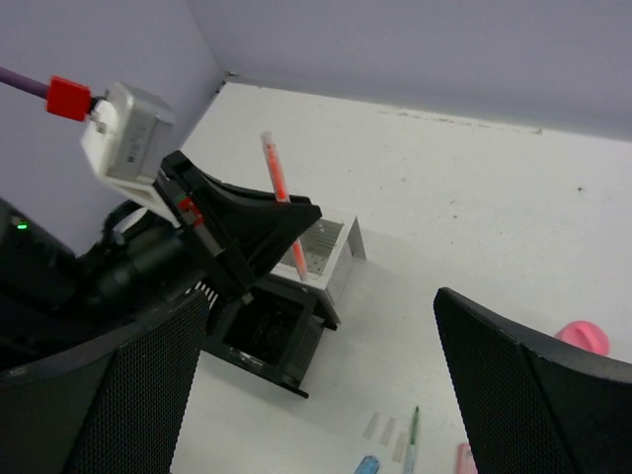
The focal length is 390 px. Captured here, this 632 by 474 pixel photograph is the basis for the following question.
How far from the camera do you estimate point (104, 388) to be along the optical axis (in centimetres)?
7.9

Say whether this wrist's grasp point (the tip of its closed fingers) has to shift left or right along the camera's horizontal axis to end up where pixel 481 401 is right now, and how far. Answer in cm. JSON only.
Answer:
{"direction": "right", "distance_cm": 4.6}

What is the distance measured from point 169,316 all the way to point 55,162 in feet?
2.224

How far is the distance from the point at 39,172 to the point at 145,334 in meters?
0.679

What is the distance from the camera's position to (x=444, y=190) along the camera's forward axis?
2.092 feet

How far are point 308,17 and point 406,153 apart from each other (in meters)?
0.303

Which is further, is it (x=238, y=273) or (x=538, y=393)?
(x=238, y=273)

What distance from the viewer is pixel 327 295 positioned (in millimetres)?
483

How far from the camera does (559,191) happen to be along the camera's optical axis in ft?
1.950

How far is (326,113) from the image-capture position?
778mm

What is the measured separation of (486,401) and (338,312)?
0.476m

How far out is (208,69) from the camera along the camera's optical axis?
2.924 feet

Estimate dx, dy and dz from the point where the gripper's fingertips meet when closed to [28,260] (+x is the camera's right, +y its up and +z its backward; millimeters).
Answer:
(-145, 9, -41)

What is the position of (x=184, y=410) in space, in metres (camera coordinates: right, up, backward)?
(-0.046, -0.055, -0.126)

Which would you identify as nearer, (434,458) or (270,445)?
(434,458)

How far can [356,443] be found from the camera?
0.489m

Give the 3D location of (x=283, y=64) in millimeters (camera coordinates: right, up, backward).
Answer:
(-85, 379, -821)

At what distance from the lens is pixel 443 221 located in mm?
611

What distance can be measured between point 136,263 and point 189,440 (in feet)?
1.318

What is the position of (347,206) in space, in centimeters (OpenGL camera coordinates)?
(3.9, 6.1, -66.1)

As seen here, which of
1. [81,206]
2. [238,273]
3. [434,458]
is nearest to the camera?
[238,273]

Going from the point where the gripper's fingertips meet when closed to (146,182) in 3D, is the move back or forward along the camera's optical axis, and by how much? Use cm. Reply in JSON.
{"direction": "forward", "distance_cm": 5.5}

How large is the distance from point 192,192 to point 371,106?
0.602 metres

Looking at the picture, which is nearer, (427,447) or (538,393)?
(538,393)

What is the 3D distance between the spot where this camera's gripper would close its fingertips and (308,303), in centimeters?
30.5

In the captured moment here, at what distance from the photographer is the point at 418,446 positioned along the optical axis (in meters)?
0.473

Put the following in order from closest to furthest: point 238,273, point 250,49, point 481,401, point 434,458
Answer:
1. point 481,401
2. point 238,273
3. point 434,458
4. point 250,49
